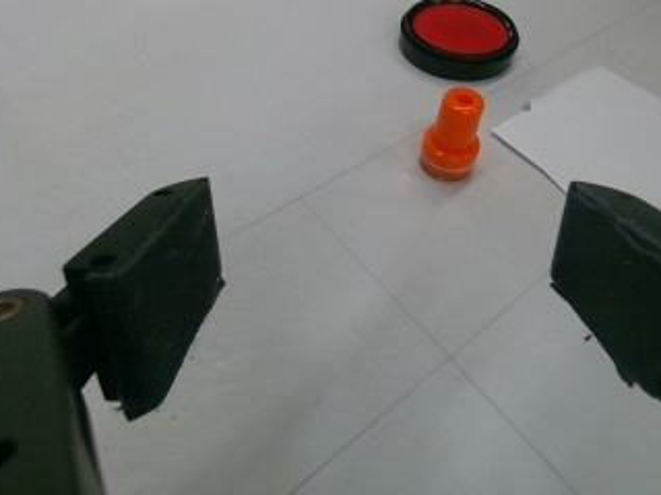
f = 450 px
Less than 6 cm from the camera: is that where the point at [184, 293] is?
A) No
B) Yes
A)
